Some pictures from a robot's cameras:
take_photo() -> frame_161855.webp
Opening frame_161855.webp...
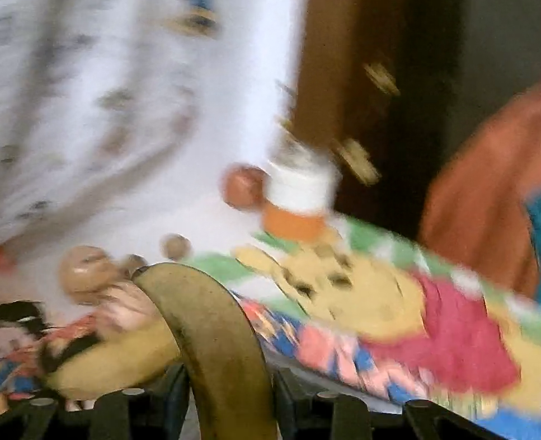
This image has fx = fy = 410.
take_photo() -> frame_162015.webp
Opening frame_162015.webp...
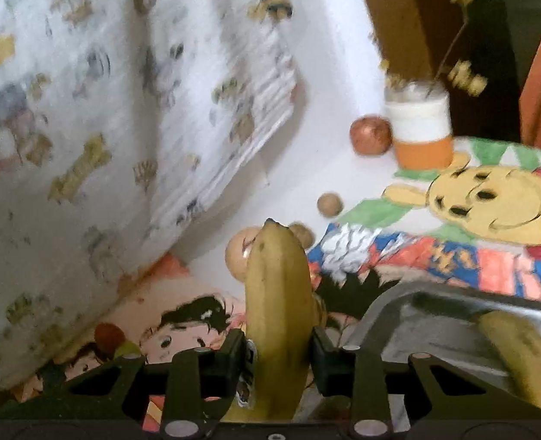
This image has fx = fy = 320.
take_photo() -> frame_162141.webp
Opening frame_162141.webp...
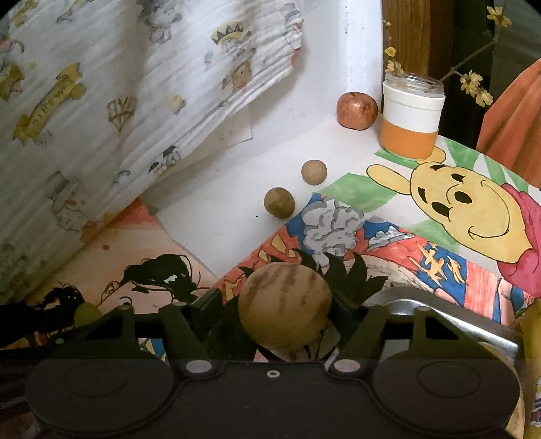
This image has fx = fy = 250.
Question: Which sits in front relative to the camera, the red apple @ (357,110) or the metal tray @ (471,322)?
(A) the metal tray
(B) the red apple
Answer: A

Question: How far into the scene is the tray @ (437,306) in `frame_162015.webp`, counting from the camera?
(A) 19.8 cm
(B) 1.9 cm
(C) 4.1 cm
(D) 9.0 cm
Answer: A

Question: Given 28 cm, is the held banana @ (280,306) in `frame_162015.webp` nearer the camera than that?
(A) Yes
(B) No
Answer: A

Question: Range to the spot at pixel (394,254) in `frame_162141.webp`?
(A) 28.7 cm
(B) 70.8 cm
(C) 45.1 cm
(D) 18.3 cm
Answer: D

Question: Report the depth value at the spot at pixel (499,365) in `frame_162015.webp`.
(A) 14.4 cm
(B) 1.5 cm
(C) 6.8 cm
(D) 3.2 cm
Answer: A

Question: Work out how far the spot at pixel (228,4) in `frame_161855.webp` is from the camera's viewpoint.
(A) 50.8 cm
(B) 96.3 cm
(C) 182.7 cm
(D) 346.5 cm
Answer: A

